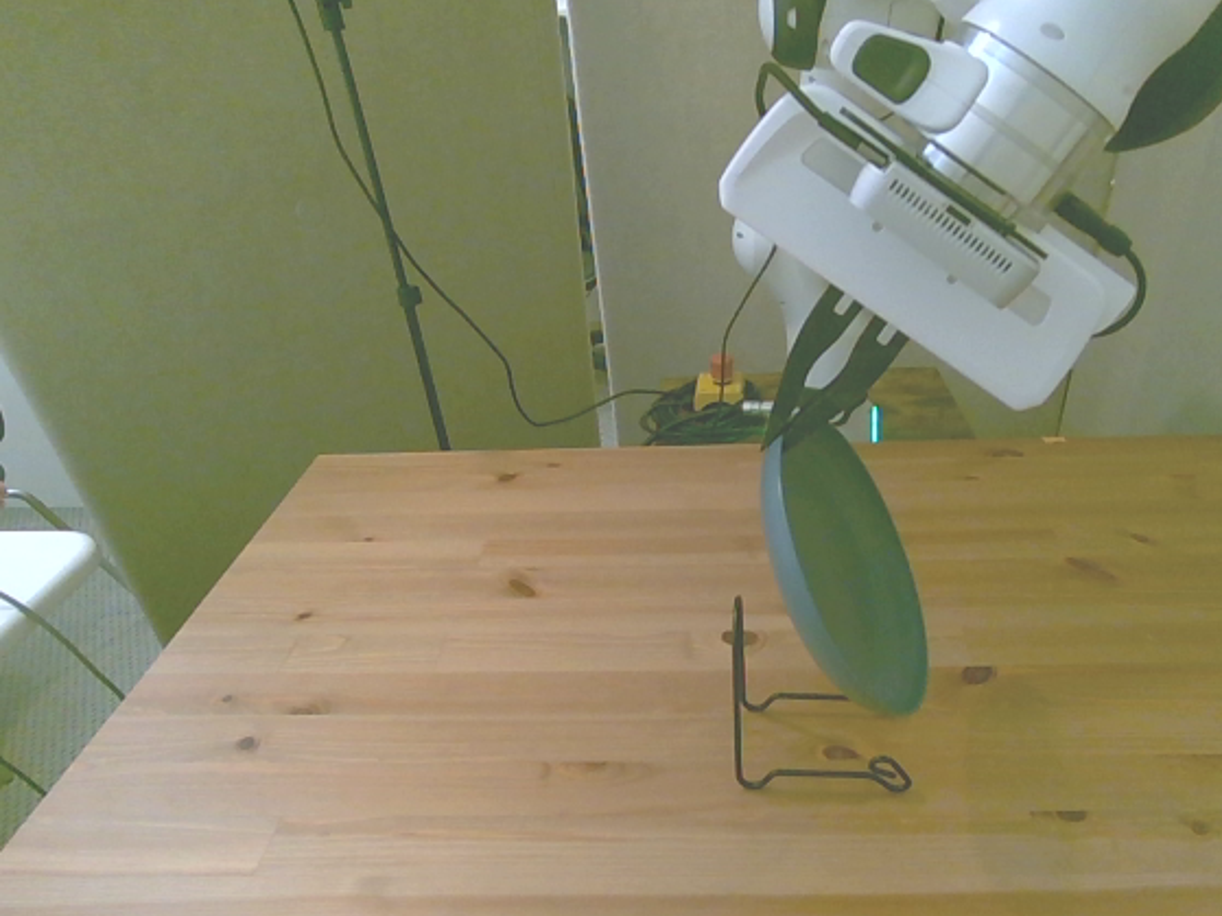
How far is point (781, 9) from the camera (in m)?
0.756
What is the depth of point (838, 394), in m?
0.463
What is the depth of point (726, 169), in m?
0.418
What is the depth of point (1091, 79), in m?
0.355
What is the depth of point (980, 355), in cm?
43.2
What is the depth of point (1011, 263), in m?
0.414
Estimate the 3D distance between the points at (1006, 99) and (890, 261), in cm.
8.6
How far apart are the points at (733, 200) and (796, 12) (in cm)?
43.9
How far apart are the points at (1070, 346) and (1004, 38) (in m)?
0.144
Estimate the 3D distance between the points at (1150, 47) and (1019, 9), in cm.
5.6
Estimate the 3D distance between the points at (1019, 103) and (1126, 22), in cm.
4.8
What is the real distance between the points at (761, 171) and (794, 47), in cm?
44.2
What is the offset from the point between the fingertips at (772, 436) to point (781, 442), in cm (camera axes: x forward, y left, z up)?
-1.1, -0.4, -0.5
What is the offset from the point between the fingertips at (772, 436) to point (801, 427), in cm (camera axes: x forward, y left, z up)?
-1.7, -1.4, 0.3
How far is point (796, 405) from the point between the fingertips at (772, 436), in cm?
2.9
